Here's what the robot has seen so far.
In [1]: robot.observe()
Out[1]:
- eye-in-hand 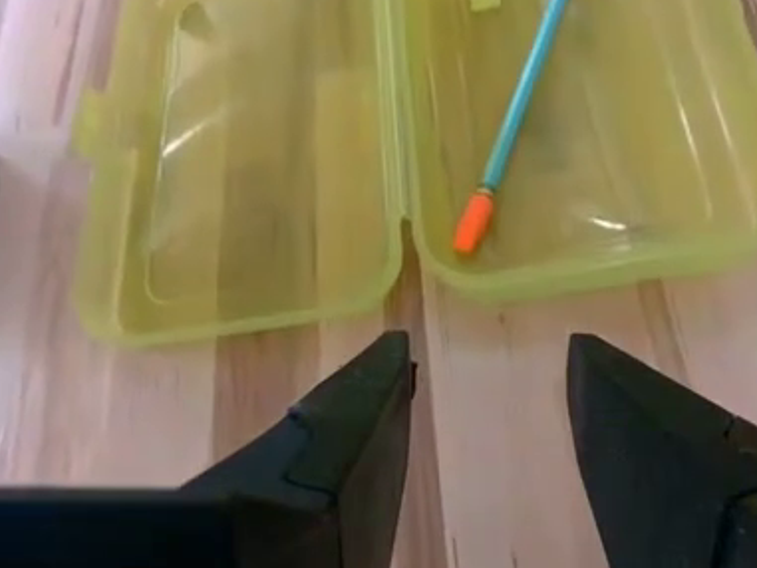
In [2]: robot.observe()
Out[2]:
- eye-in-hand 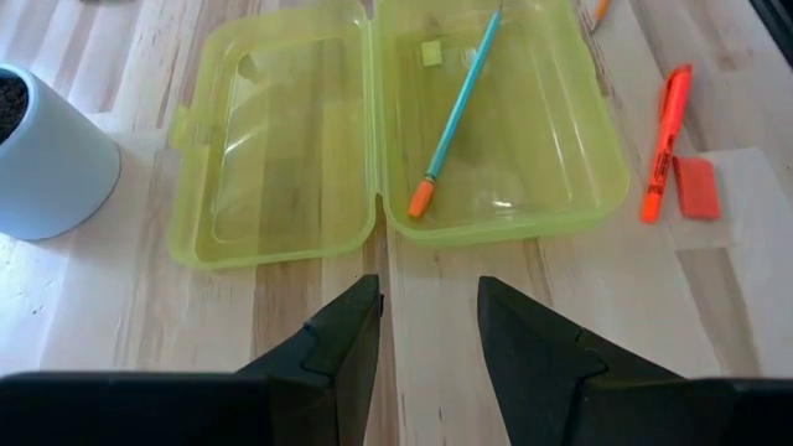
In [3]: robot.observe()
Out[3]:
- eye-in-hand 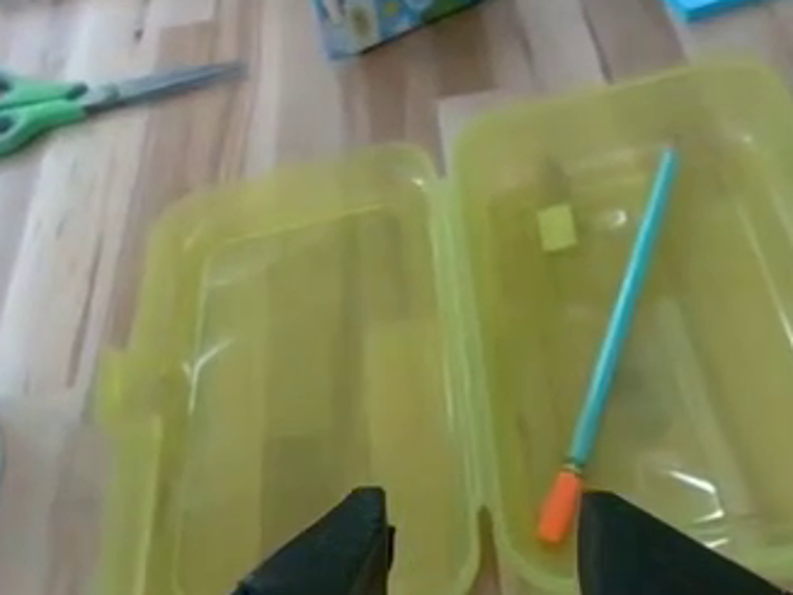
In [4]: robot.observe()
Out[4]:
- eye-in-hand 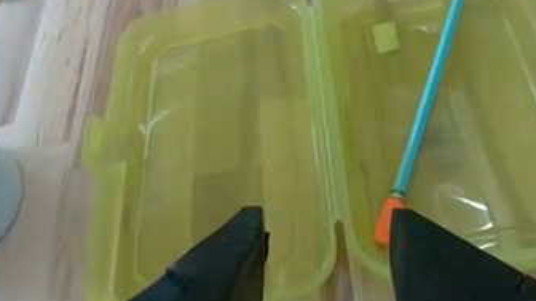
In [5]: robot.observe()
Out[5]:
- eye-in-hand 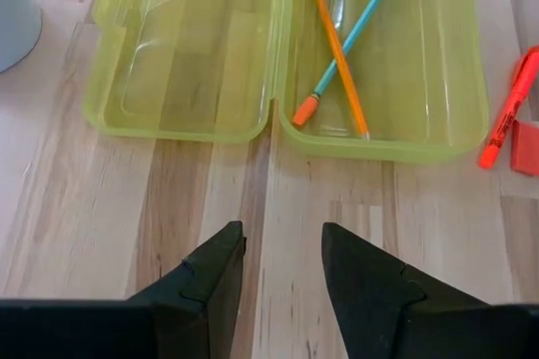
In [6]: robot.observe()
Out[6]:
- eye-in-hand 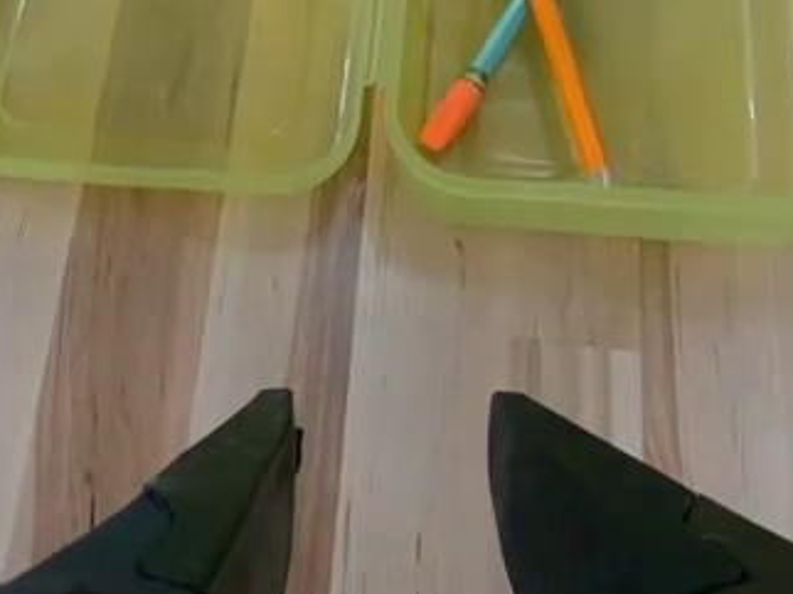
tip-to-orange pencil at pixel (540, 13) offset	Right by 58 mm; up by 52 mm; forward by 183 mm
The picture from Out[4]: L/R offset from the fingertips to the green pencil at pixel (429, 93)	Right by 75 mm
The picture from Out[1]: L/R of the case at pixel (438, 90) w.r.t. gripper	Left
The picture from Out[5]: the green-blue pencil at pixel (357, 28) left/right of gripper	Right
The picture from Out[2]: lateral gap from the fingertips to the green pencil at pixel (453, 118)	Right by 28 mm
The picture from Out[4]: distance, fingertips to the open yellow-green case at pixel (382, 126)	215 mm
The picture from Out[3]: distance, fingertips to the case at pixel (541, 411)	202 mm
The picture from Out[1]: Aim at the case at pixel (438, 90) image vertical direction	Up
